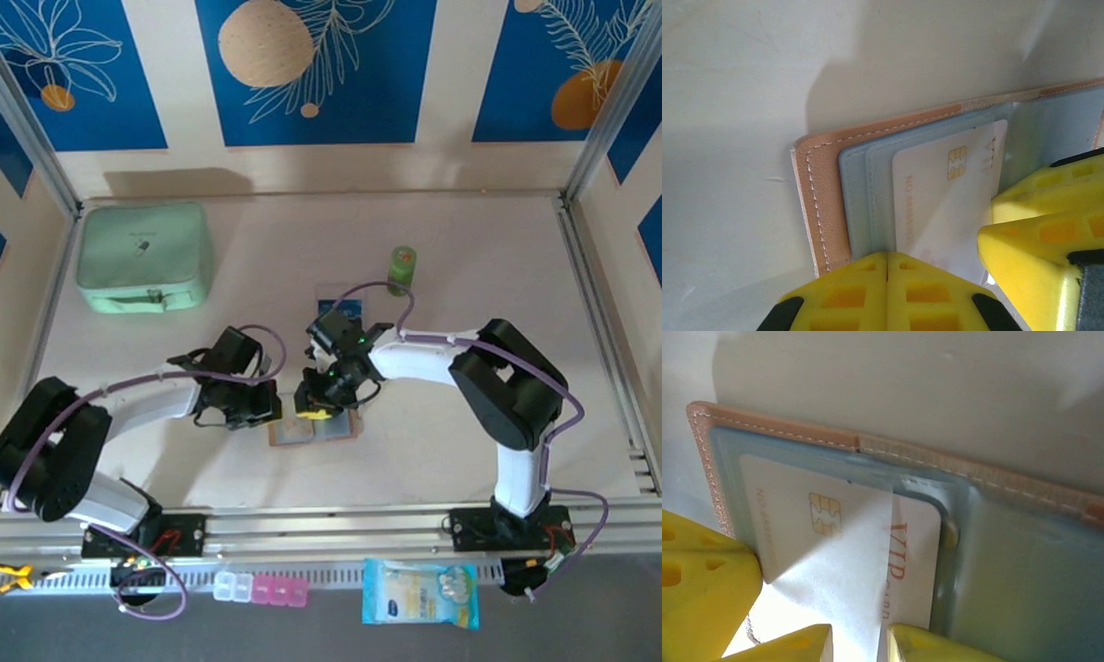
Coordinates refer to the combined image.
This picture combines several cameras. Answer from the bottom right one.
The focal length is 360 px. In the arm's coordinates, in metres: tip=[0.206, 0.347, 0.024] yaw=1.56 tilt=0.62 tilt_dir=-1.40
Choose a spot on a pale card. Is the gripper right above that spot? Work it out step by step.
Pale card: pixel (804, 531)
Where the gripper would land: (870, 632)
Gap right in the picture: about -0.021 m
Gap up in the picture: about 0.025 m
Picture right, in the arm's axes = (cos(yaw), sin(yaw)) = (cos(1.56), sin(1.56)) = (0.011, 1.000)
Picture up, in the arm's axes = (-sin(yaw), cos(yaw)) = (-1.000, 0.011)
Move = gap right * picture right + gap up * picture up = -0.021 * (0.011, 1.000) + 0.025 * (-1.000, 0.011) = (-0.025, -0.021) m
Target = tip + move = (0.206, 0.347) + (-0.025, -0.021) = (0.181, 0.326) m
Length of the move = sqrt((-0.025)^2 + (-0.021)^2) = 0.033 m
Lined up (within 0.02 m)? 0.033 >= 0.02, so no
